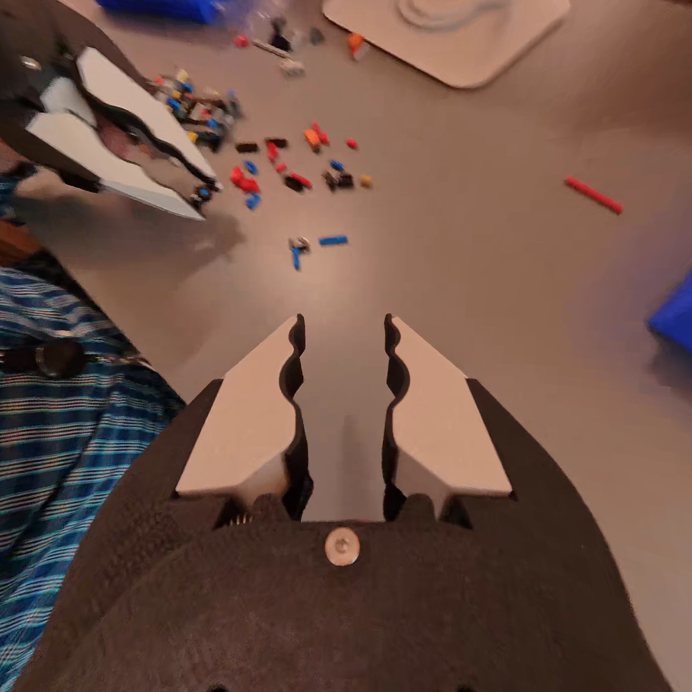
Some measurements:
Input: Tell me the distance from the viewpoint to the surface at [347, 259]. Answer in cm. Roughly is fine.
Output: 24 cm
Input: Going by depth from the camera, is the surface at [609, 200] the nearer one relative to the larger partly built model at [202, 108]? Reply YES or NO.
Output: YES
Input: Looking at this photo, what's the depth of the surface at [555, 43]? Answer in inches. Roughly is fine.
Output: 11 in
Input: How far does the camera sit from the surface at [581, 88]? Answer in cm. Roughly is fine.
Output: 27 cm
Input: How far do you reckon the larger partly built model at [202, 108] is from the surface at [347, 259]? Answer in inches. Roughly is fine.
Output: 9 in
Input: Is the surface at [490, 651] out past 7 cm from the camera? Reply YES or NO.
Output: NO
